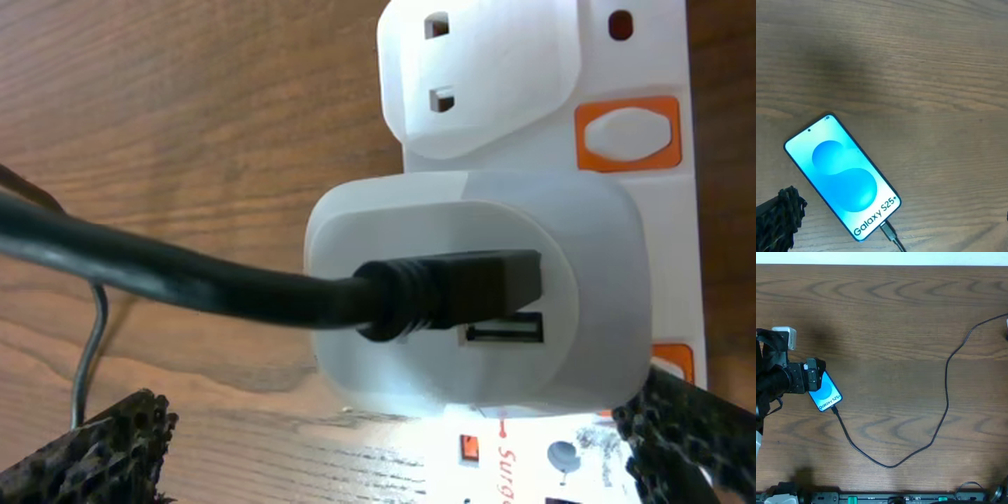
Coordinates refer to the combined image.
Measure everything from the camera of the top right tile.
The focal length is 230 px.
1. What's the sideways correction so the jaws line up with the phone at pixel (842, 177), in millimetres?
80 millimetres left
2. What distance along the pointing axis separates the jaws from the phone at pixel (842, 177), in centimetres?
About 16.0 centimetres
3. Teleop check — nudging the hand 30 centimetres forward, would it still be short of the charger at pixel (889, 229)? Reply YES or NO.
NO
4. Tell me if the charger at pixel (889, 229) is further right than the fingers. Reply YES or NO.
NO
